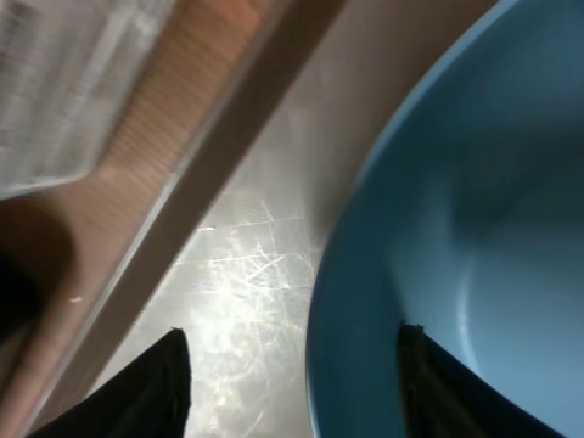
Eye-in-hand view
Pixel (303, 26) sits 13 cm from the camera.
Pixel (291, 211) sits 14 cm from the camera.
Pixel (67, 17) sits 10 cm from the camera.
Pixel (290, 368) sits 15 cm from the camera.
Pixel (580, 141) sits 12 cm from the camera.
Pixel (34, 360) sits 18 cm from the camera.
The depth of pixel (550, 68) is 11 cm.
